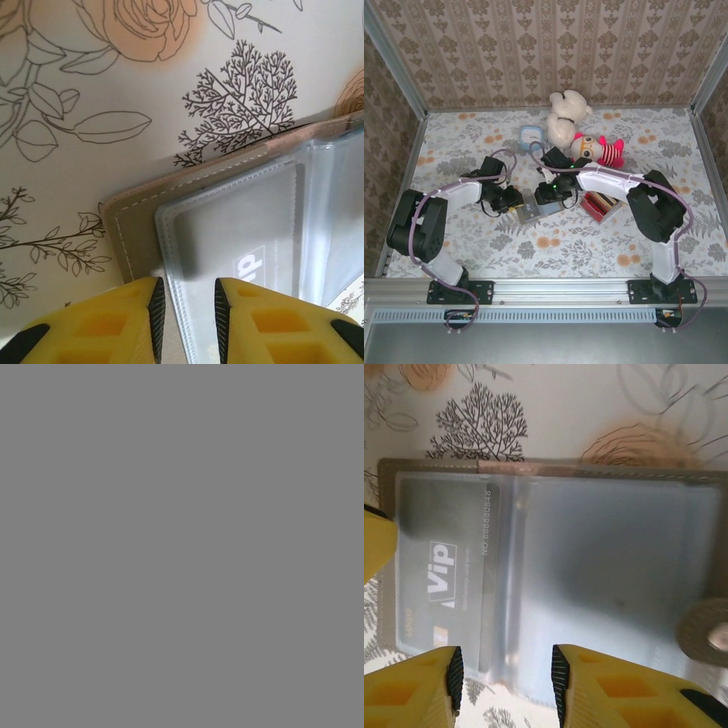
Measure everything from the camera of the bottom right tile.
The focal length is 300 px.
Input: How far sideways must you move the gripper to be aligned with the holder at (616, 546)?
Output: right: 4.1 cm
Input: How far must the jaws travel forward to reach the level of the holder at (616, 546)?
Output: 3.0 cm
